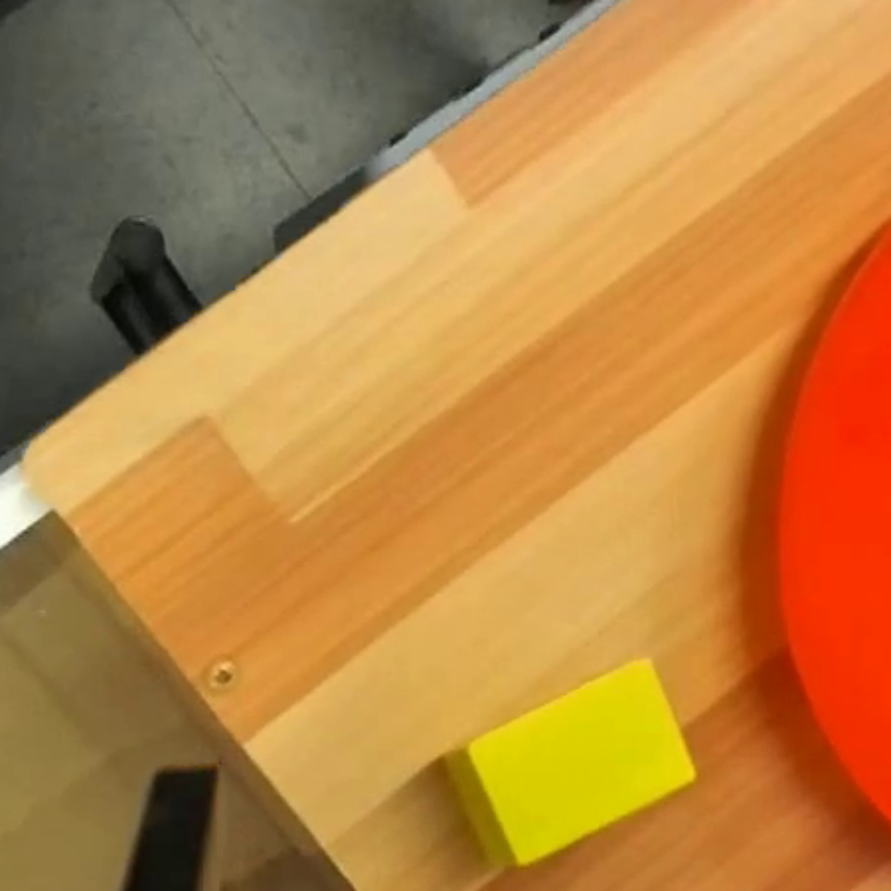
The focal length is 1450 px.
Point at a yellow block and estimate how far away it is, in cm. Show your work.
Location: (583, 759)
Endpoints: (469, 817), (673, 717)
Size in pixels = √((673 − 469)² + (817 − 717)²) = 227 px
Physical size ≈ 4.6 cm
Distance from the camera = focal length × physical size ÷ size in pixels = 1450 × 4.6 ÷ 227 = 29.4 cm
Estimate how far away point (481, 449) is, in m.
0.307
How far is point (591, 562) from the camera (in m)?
0.316
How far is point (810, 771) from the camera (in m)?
0.334
